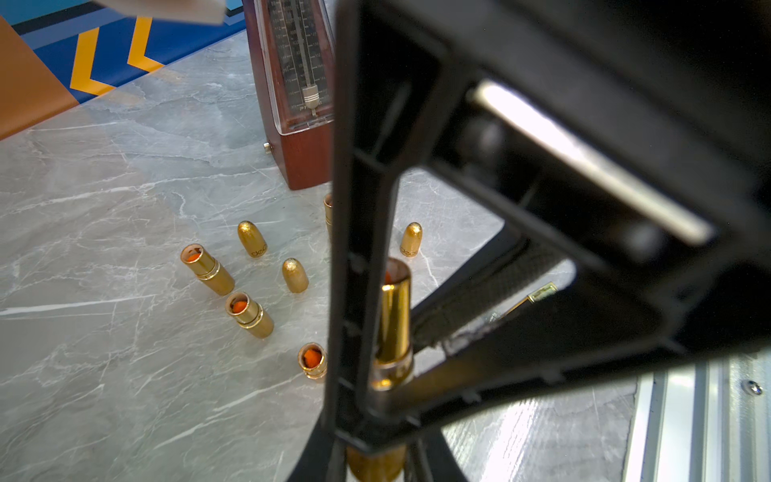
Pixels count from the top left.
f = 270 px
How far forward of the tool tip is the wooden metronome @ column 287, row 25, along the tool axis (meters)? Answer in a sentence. The approach-axis offset between the TCP and the wooden metronome @ column 287, row 25 is 0.206 m.
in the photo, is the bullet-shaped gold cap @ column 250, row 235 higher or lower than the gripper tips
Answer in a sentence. The bullet-shaped gold cap @ column 250, row 235 is higher in the photo.
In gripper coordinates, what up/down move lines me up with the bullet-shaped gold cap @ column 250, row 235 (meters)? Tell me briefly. Move the gripper 0.023 m down.
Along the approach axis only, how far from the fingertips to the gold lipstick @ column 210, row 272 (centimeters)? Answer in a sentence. The forward offset of the gold lipstick @ column 210, row 272 from the gripper's fingertips along the gripper's axis is 12.0 cm.
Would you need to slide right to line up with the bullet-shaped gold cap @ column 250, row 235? No.
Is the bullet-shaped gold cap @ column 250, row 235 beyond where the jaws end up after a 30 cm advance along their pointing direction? No.
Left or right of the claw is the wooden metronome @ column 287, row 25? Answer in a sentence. To line up with the wooden metronome @ column 287, row 25, the gripper must shift left.
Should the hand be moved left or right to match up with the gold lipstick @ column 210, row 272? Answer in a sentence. Relative to the end effector, the gold lipstick @ column 210, row 272 falls on the left.
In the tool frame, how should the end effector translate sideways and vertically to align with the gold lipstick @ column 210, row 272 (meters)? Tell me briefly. Shift 0.134 m left and 0.035 m down.
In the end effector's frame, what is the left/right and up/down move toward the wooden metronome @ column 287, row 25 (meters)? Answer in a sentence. It's 0.073 m left and 0.132 m up in the gripper's frame.
